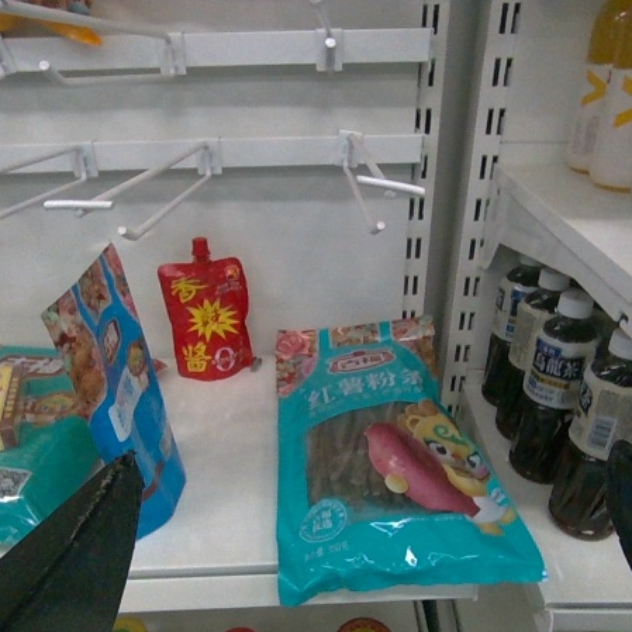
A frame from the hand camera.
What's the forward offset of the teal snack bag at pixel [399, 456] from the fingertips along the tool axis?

Approx. 31.2 cm.

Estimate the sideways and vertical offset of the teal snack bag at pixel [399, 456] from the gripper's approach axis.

You'd move 6.5 cm right and 27.0 cm down.

